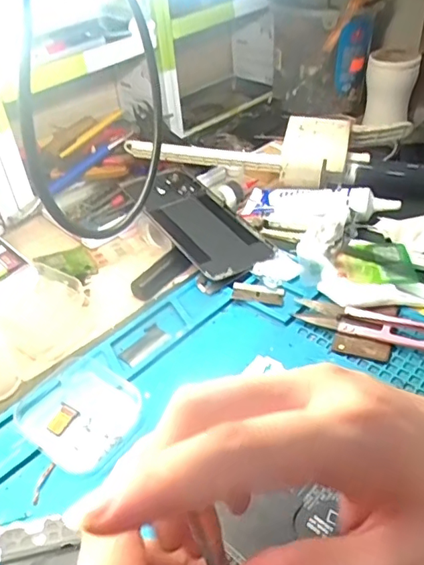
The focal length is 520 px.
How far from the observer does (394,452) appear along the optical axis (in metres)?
0.159

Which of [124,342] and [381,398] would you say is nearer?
[381,398]

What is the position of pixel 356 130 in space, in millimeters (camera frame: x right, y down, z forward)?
(141, -149, 522)

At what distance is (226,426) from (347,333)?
22.9 centimetres

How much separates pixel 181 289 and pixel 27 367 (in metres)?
0.130

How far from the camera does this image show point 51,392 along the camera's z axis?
0.336 metres

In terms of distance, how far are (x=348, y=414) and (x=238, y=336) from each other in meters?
0.220

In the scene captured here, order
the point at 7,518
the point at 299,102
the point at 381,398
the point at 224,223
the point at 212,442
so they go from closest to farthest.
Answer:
1. the point at 212,442
2. the point at 381,398
3. the point at 7,518
4. the point at 224,223
5. the point at 299,102

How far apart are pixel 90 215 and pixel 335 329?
27.4cm

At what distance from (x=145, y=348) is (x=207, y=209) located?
6.25 inches

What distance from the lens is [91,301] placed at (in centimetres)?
41.9

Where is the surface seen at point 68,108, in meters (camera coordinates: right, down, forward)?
(-0.167, -0.203, 0.610)

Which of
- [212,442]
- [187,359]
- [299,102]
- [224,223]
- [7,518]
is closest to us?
[212,442]

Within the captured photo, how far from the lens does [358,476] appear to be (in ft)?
0.515

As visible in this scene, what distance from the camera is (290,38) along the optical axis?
0.604m

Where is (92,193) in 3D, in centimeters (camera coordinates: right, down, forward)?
(-12.5, -9.3, 54.8)

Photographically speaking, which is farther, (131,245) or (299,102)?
(299,102)

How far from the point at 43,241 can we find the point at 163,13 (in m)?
0.272

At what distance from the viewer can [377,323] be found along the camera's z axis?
36.4cm

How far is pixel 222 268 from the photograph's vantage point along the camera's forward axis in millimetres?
421

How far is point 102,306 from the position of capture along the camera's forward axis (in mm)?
416

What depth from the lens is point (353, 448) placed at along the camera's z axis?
0.502ft

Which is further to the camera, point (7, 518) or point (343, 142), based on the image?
point (343, 142)
